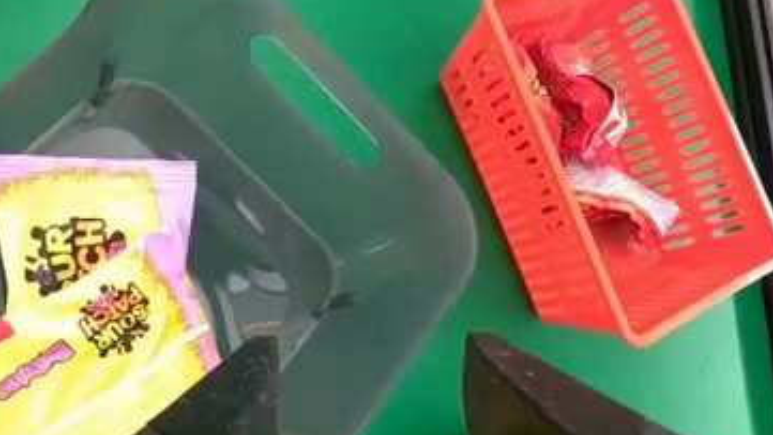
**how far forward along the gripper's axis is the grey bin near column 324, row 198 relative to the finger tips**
15.6 cm

